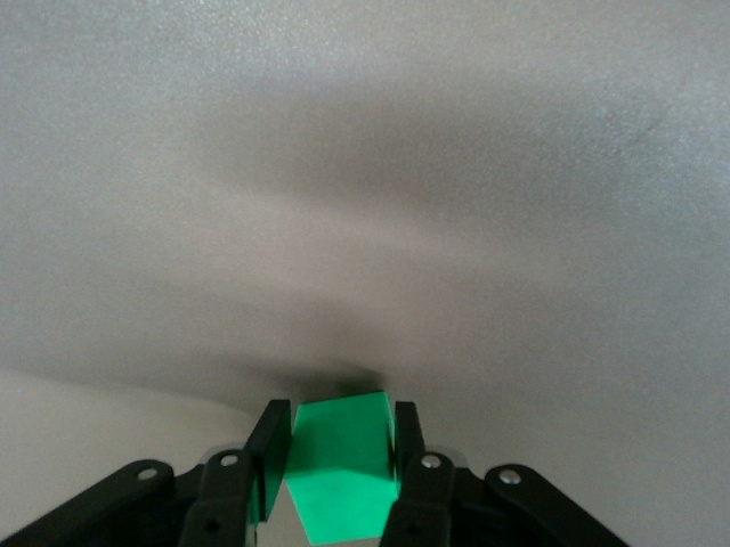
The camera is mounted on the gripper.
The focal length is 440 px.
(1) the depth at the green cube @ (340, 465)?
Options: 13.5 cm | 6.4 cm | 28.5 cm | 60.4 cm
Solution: 13.5 cm
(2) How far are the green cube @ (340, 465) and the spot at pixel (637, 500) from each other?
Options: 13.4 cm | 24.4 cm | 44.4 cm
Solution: 13.4 cm
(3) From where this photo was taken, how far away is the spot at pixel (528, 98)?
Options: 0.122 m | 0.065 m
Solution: 0.122 m
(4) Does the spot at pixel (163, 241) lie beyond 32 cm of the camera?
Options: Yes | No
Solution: No
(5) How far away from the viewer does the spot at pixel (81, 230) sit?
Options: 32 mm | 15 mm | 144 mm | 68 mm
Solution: 144 mm
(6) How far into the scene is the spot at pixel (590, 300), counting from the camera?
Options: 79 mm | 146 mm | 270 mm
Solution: 146 mm
